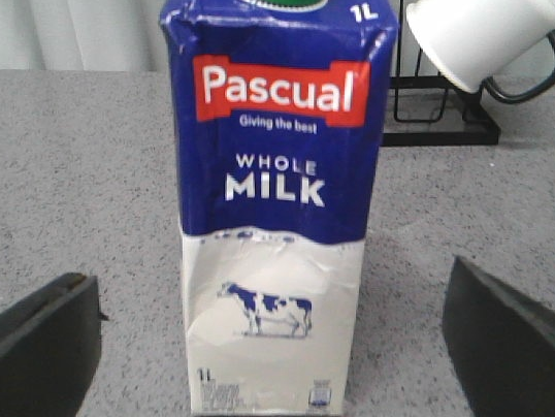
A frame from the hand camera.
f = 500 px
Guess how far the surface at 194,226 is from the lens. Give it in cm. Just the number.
18.2

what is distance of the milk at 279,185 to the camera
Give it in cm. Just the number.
17.4

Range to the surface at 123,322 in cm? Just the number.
30.0

